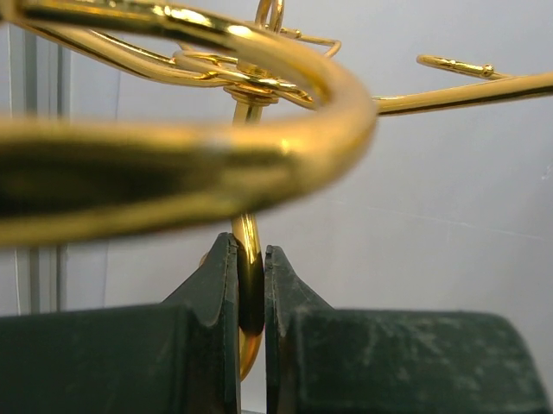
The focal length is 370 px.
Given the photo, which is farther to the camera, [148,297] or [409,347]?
[148,297]

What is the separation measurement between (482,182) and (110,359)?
354 mm

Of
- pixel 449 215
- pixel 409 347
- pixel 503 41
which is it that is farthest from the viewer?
pixel 449 215

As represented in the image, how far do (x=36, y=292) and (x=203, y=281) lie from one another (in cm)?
31.1

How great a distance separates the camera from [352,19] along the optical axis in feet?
0.953

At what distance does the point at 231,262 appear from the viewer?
116 millimetres

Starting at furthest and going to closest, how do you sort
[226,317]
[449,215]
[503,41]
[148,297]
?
[148,297] → [449,215] → [503,41] → [226,317]

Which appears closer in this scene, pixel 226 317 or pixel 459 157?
pixel 226 317

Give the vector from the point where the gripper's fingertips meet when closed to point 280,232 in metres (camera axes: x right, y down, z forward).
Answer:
(0.011, 0.004, 0.190)

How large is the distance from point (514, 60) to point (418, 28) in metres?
0.081

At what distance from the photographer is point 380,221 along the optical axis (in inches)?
13.22

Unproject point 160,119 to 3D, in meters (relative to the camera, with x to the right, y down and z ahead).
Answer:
(-0.099, -0.074, 0.314)

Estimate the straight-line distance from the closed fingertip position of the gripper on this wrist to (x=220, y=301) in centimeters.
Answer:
6.3

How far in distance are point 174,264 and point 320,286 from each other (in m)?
0.139

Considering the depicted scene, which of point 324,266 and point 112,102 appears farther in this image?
point 324,266

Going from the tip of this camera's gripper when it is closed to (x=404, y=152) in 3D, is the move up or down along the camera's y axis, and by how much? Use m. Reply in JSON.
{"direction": "up", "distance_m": 0.065}

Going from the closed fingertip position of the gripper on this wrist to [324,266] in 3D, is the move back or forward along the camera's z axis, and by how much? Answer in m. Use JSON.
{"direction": "forward", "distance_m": 0.199}

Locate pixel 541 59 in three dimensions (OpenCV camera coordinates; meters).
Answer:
(0.208, -0.116, 0.297)

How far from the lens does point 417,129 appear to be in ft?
1.030

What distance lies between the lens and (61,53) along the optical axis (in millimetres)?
287

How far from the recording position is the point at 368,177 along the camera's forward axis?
325 millimetres

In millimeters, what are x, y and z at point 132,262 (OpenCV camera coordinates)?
(-137, 53, 349)

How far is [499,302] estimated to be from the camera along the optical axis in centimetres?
35.8

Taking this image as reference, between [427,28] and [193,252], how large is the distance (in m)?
0.271

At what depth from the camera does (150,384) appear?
0.105ft

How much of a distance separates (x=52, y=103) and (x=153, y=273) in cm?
17.0

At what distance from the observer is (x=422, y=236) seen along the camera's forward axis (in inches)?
13.38
